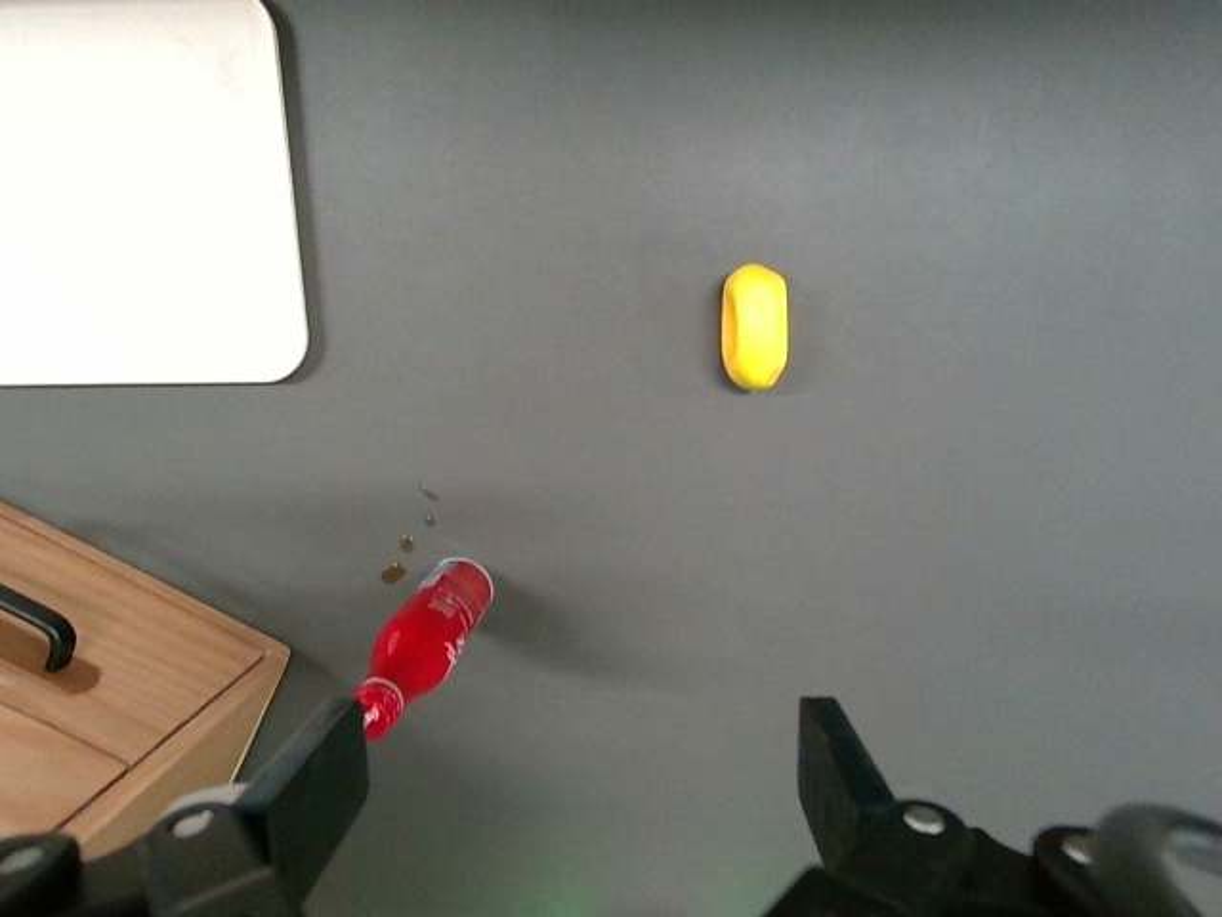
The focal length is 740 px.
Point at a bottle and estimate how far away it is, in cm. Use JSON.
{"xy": [432, 635], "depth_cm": 46.3}
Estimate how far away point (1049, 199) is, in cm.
49.3
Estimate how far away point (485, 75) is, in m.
0.493
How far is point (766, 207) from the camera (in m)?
0.503
